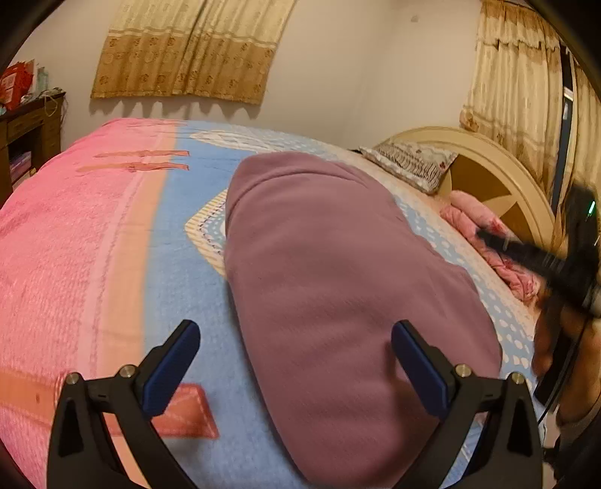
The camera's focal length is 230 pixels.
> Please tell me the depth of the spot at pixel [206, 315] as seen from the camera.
18.3 cm.
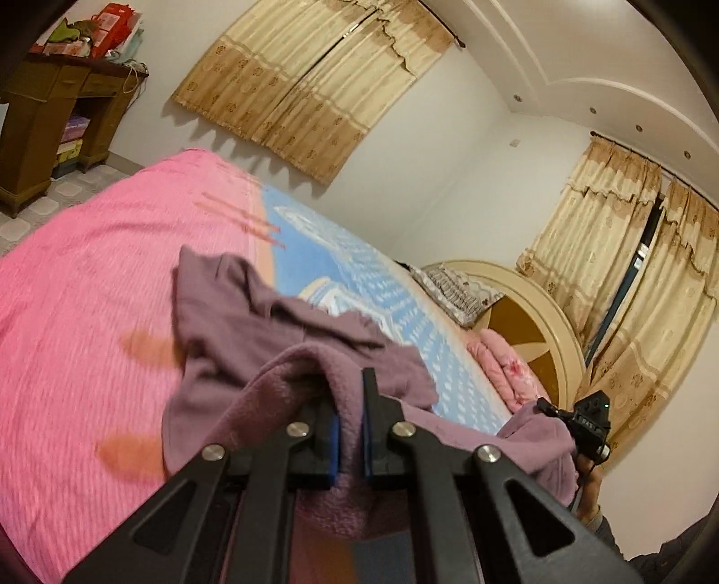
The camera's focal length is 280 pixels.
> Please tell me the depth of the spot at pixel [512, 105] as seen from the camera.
178.7 cm.
